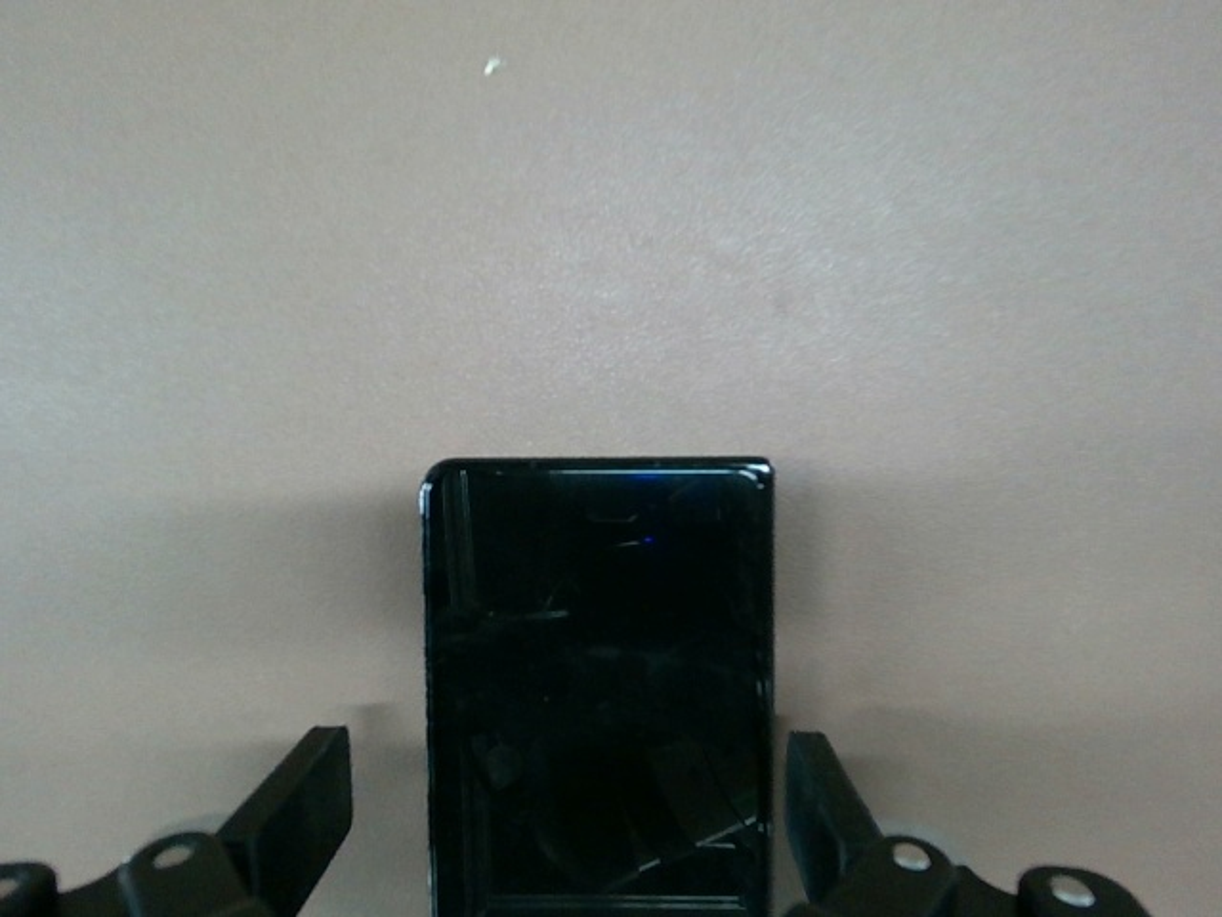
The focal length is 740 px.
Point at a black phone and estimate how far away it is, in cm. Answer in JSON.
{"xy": [600, 587], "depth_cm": 14.6}
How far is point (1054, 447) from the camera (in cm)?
15.2
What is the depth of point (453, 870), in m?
0.15
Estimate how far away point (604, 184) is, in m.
0.15
